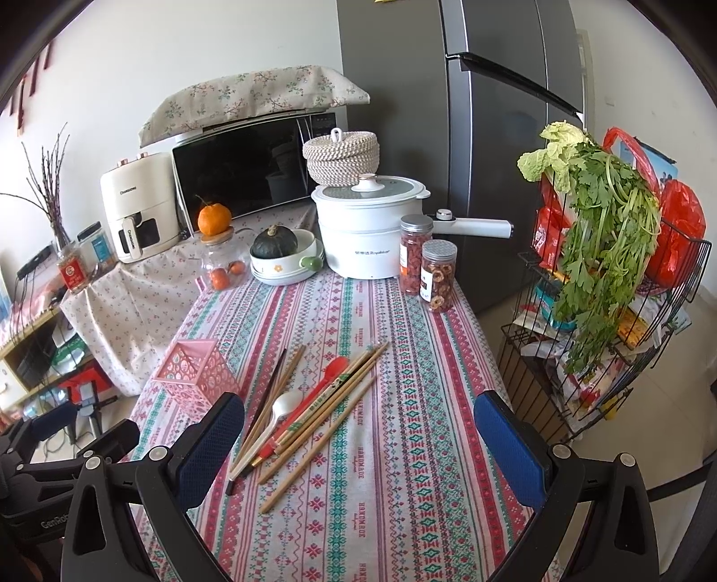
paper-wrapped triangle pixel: Not in this picture
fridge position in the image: (471, 134)
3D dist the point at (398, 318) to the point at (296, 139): 53.7 cm
